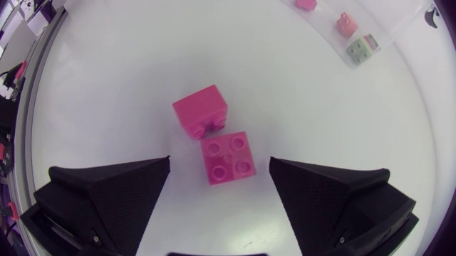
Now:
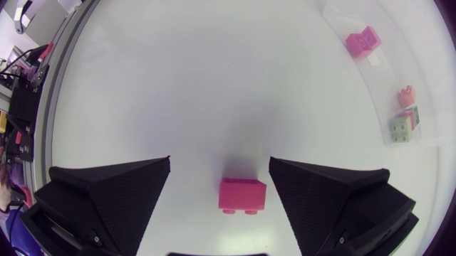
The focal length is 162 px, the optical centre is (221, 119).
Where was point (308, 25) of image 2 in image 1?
out of view
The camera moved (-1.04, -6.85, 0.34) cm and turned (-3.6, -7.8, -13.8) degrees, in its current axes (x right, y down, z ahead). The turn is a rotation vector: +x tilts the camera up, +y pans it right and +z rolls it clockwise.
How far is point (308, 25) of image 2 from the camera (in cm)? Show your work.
Same point in image 1: out of view, so can't triangulate
Depth by eye: about 17.4 cm
